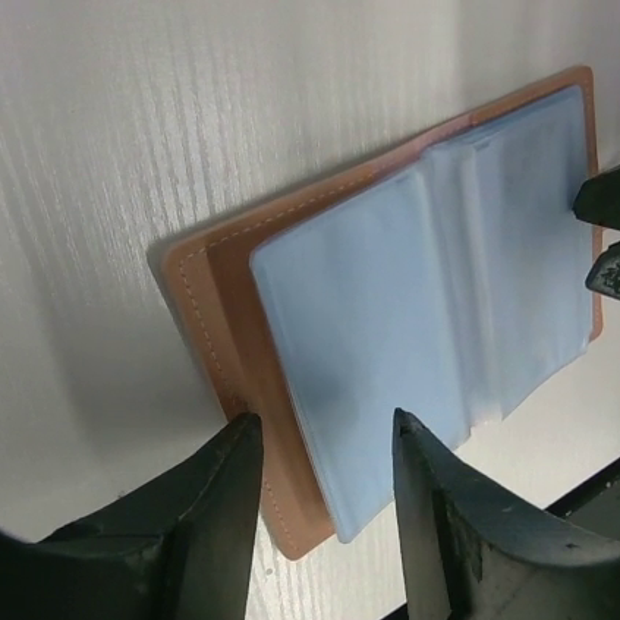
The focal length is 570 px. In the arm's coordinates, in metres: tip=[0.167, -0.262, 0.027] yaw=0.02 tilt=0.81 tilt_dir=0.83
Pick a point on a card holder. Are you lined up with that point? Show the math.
Card holder: at (430, 293)
Where the gripper would land if lowered vertically: (314, 420)
Gap right in the image: about 0.040 m
Gap up in the image: about 0.029 m
Image right, in the arm's axes = (cos(yaw), sin(yaw)) = (cos(0.02), sin(0.02)) = (1.000, 0.020)
Image up, in the arm's axes = (-sin(yaw), cos(yaw)) = (-0.020, 1.000)
Move = gap right * image right + gap up * image up = 0.040 * (1.000, 0.020) + 0.029 * (-0.020, 1.000) = (0.039, 0.030) m
Goal = tip + move = (0.167, -0.262) + (0.039, 0.030) = (0.206, -0.232) m
Distance to move = sqrt(0.039^2 + 0.030^2) = 0.049 m
Lined up (within 0.02 m)? 0.049 >= 0.02, so no
